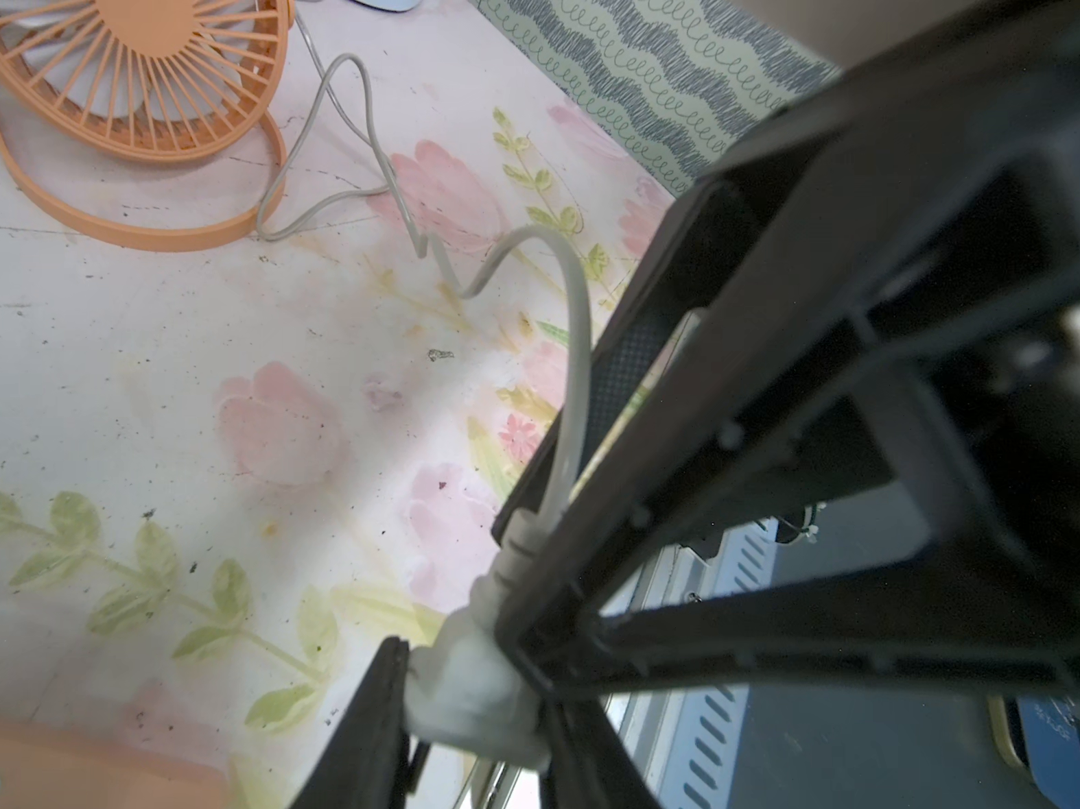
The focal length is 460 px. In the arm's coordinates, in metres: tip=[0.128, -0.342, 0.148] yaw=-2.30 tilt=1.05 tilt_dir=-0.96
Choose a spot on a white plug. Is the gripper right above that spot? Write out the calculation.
White plug: at (468, 693)
Where the gripper would land: (471, 662)
Gap right in the picture ≈ -0.009 m
Gap up in the picture ≈ -0.005 m
Picture right, in the arm's axes = (cos(yaw), sin(yaw)) = (cos(-2.30), sin(-2.30)) = (-0.666, -0.746)
Picture up, in the arm's axes = (-sin(yaw), cos(yaw)) = (0.746, -0.666)
Move = gap right * picture right + gap up * picture up = -0.009 * (-0.666, -0.746) + (-0.005) * (0.746, -0.666) = (0.002, 0.010) m
Target = tip + move = (0.128, -0.342) + (0.002, 0.010) = (0.130, -0.332) m
Distance to move = sqrt(0.002^2 + 0.010^2) = 0.010 m
Lined up (within 0.02 m)? 0.010 < 0.02, so yes
